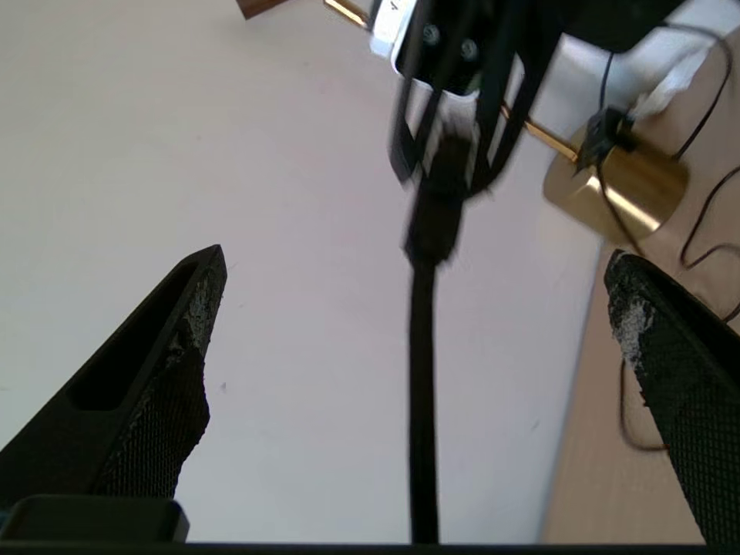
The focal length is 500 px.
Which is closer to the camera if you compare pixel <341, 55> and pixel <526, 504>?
The nearer one is pixel <526, 504>.
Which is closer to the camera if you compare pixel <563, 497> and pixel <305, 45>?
The nearer one is pixel <563, 497>.
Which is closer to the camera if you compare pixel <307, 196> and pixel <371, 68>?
The nearer one is pixel <307, 196>.
